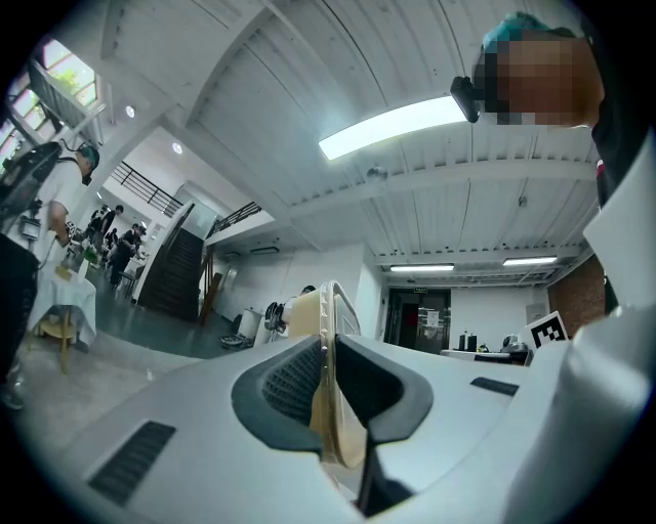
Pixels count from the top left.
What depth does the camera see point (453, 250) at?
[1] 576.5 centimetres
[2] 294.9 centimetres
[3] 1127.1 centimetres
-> 2
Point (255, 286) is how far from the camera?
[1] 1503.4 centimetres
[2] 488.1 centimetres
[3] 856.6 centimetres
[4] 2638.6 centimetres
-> 2
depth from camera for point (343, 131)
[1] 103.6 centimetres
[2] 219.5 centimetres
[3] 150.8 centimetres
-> 1
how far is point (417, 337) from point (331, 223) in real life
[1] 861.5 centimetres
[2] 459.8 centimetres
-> 2
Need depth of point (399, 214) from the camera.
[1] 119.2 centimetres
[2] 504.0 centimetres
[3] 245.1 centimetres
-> 3
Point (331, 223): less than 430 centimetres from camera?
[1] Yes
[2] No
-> 1
